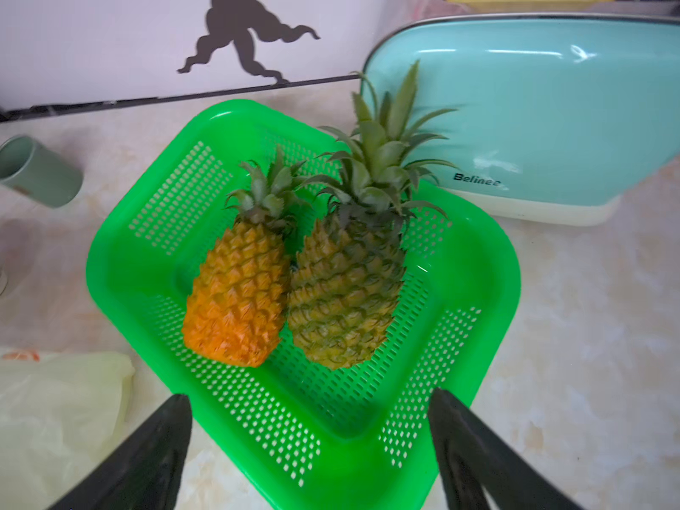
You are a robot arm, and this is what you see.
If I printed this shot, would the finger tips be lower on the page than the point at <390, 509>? no
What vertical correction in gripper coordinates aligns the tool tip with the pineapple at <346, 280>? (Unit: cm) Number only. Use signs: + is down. 3.4
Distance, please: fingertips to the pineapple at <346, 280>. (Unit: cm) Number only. 13.2
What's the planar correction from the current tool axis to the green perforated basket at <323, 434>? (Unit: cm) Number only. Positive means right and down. (1.3, 19.5)
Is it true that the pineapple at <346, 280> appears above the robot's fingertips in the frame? yes
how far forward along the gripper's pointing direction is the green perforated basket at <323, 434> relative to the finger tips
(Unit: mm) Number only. 113
